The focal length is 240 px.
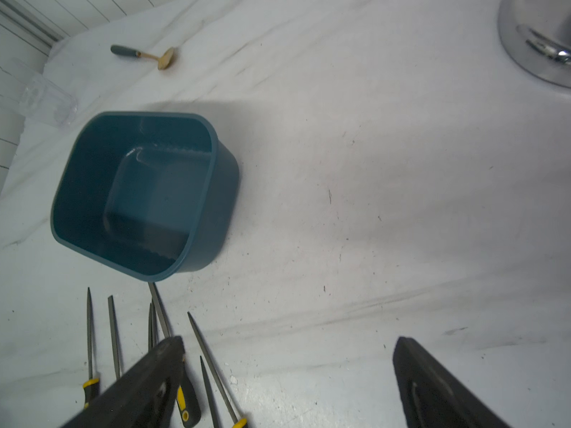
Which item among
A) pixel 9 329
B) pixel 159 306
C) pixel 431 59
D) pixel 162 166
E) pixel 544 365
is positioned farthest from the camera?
pixel 9 329

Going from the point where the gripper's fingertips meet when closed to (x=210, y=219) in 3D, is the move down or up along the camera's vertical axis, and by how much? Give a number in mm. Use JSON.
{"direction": "up", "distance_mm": 46}

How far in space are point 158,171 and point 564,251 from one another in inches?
17.26

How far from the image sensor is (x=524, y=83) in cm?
20.5

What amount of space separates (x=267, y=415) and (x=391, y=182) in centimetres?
23.7

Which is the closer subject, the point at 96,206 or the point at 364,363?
the point at 364,363

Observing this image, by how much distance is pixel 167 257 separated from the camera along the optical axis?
310mm

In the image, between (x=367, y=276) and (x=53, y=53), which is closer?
(x=367, y=276)

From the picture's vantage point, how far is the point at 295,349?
0.23 metres

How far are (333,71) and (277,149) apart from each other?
10.8 centimetres

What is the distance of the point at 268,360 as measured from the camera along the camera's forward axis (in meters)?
0.23

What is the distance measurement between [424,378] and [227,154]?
247 mm

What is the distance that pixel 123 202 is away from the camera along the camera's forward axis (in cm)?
36.6

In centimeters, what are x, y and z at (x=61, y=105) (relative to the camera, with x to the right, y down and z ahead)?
(-44.3, -20.1, 48.4)

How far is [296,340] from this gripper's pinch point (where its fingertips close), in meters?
0.15

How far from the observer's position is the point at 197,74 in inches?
14.71

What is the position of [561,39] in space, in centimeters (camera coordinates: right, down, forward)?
(23.4, -13.7, 19.7)

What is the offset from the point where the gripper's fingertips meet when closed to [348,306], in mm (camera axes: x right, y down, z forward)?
(55, 29, 124)

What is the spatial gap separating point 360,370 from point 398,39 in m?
0.31

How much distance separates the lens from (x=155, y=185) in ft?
1.15

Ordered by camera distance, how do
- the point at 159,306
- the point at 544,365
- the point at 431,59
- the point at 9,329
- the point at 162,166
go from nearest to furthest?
the point at 544,365 → the point at 431,59 → the point at 159,306 → the point at 162,166 → the point at 9,329

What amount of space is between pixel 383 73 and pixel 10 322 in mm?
659

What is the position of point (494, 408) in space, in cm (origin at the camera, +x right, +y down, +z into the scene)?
(15.1, 13.1, 16.8)

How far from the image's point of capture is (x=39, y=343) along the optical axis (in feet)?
1.21

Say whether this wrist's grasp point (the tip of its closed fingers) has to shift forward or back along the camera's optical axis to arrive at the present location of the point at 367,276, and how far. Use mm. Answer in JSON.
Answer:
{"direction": "forward", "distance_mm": 123}

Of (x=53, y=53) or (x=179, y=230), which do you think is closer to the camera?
(x=179, y=230)

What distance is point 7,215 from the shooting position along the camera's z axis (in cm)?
49.2
